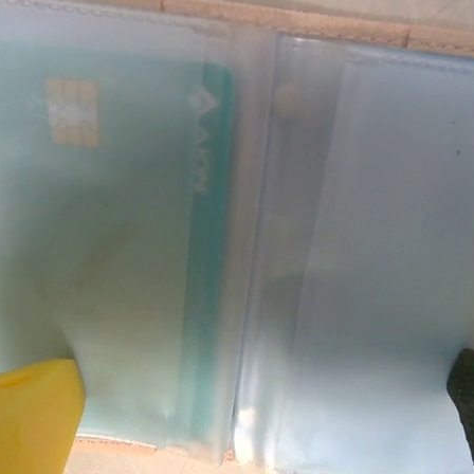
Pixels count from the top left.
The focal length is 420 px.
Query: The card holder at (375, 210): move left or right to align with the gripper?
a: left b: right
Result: a
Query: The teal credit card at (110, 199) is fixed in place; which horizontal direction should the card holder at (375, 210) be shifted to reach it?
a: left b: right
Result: a
